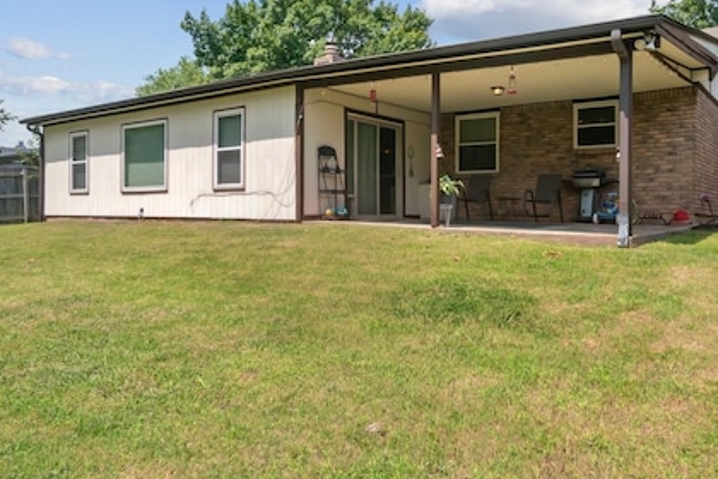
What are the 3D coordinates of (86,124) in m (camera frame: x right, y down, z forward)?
(-6.65, -2.85, 15.22)

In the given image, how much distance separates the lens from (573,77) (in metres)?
9.39

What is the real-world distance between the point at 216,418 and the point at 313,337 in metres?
1.18

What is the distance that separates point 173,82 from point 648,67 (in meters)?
43.9

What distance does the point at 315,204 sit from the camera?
36.2 ft

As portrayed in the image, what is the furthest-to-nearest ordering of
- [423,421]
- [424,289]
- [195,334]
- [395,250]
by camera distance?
[395,250]
[424,289]
[195,334]
[423,421]

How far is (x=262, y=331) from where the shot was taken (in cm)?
430

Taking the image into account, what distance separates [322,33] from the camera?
100.0 feet

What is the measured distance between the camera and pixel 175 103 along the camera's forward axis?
12720mm

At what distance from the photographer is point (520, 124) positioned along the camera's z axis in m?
12.2

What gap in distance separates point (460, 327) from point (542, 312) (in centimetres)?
71

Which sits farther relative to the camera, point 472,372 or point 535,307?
point 535,307

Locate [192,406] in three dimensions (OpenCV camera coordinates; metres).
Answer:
(-0.84, 0.85, 3.16)

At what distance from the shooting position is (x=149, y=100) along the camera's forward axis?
42.3 ft

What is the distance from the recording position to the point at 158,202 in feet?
43.7

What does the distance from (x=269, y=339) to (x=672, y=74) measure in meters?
8.31

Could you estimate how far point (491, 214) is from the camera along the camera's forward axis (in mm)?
12657

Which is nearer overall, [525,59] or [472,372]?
[472,372]

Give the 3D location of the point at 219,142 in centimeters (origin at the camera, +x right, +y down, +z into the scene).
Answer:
(-273, -192, 1205)

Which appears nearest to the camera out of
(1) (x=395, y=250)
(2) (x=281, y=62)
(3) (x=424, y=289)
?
(3) (x=424, y=289)

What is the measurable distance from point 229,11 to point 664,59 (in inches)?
976

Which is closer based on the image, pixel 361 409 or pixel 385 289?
pixel 361 409

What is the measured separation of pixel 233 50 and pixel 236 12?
5.80ft
